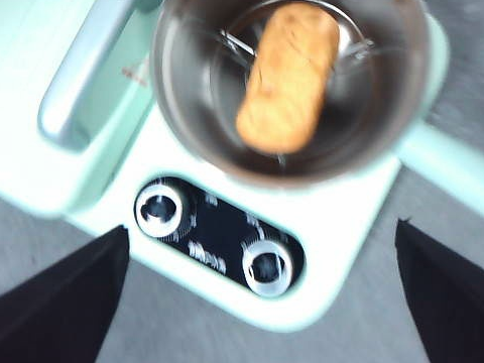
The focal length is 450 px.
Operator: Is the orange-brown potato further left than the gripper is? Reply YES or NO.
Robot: NO
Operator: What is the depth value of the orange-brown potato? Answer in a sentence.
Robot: From the viewpoint of this photo, the orange-brown potato is 25.0 cm away.
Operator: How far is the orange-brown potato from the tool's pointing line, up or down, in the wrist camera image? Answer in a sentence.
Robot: In the gripper's frame, the orange-brown potato sits relative to its pointing line, up or down, at 0.9 cm up.
